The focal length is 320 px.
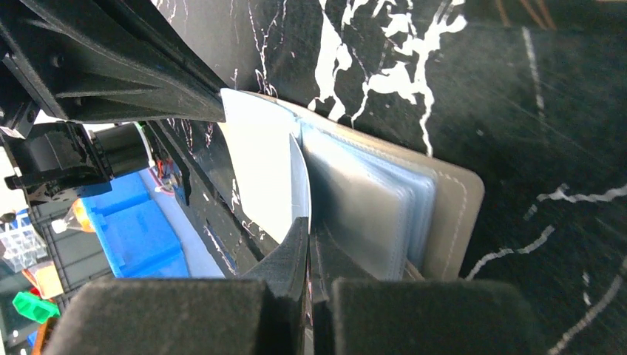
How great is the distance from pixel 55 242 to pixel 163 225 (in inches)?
86.72

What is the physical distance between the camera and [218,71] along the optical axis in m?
0.201

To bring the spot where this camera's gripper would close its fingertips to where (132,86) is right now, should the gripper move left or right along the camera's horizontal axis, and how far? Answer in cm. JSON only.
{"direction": "left", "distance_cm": 8.6}

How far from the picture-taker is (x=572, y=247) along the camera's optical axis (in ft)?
0.265

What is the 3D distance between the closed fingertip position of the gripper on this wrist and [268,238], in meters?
0.100

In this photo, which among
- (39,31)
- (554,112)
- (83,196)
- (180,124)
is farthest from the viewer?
(83,196)

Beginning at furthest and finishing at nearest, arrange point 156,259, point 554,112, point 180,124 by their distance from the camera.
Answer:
point 156,259 > point 180,124 > point 554,112

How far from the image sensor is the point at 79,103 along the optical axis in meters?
0.162

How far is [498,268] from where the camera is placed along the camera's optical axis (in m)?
0.099

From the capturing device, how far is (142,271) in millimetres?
551

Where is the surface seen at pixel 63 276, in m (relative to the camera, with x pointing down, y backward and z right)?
(0.621, -2.062, -1.627)

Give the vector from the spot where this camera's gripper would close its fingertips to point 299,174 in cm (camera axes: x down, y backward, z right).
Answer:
(-2.2, -0.4, -0.5)

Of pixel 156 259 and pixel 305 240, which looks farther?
pixel 156 259

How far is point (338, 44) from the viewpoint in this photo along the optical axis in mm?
116

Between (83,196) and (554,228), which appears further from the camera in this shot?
(83,196)

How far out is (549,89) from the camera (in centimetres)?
7.2

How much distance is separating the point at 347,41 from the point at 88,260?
262.4 cm

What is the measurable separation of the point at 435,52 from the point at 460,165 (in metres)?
0.034

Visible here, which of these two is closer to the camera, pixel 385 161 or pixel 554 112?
pixel 554 112

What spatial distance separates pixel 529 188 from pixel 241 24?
146 millimetres

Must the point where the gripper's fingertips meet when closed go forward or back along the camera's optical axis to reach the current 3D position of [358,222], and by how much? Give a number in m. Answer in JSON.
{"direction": "back", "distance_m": 0.023}

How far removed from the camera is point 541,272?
0.293 feet

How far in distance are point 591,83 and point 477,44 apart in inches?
1.03

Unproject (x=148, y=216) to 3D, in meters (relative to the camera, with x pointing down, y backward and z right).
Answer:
(0.068, -0.612, -0.318)

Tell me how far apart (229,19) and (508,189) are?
15.4cm

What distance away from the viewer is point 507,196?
0.089m

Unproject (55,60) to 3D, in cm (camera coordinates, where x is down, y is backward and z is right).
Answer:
(-5.2, -13.7, -11.2)
